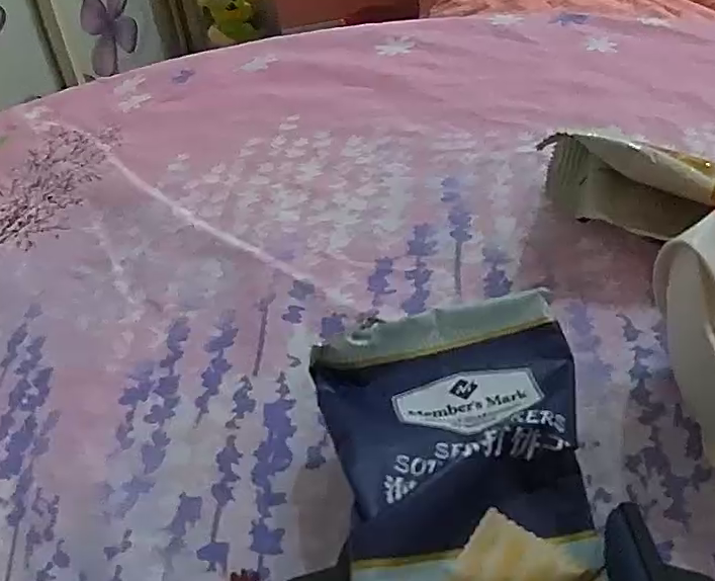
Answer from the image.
Q1. If you stretched a string from the surface at [668, 54] straight to the surface at [136, 576], how long would it be (mm)? No need to be exact. Reply in plain English.
A1. A string stretched from the surface at [668, 54] to the surface at [136, 576] would measure 325 millimeters.

Q2. How far is the surface at [607, 361] from me, looking through this camera (mm)? No need to be exact. Reply in plain English.
A2. Looking through the camera, the surface at [607, 361] is about 146 millimeters away.

Q3. What is the direct line distance between the surface at [624, 18] and the surface at [693, 4] (mm)? No need to be exact. Reply in plain English.
A3. The segment joining the surface at [624, 18] and the surface at [693, 4] has a length of 1029 millimeters.

Q4. What distance is there between the surface at [607, 361] and the surface at [429, 12] (mm)? No need to be exact. Reply in plain English.
A4. The Euclidean distance from the surface at [607, 361] to the surface at [429, 12] measures 1277 millimeters.

Q5. Camera-to-surface at [424, 121] range (mm)? No need to be exact. Reply in plain English.
A5. The surface at [424, 121] is at a depth of 249 millimeters.

Q6. What's the range from the camera to the surface at [624, 18] (mm)? No need to be exact. Reply in plain English.
A6. The distance from the camera to the surface at [624, 18] is 324 millimeters.

